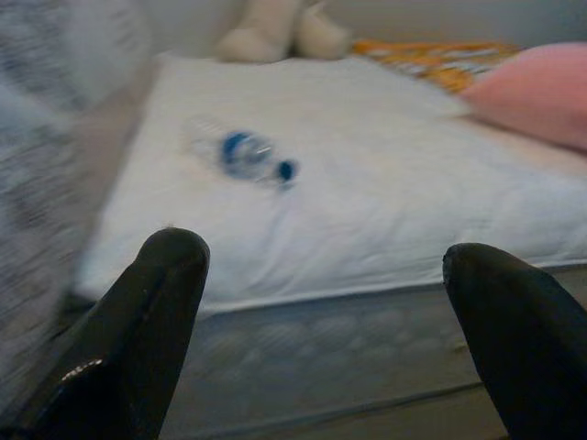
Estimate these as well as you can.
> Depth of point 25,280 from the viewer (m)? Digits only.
0.294
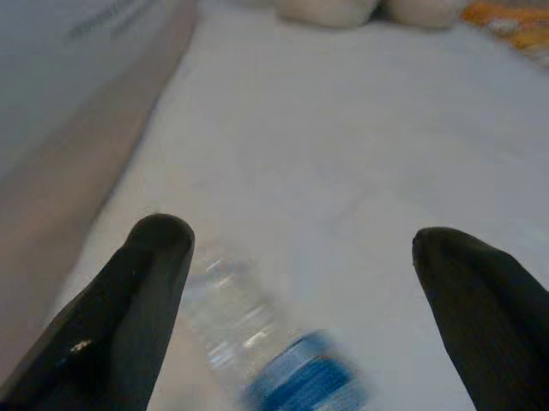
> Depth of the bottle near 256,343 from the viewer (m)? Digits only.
0.261
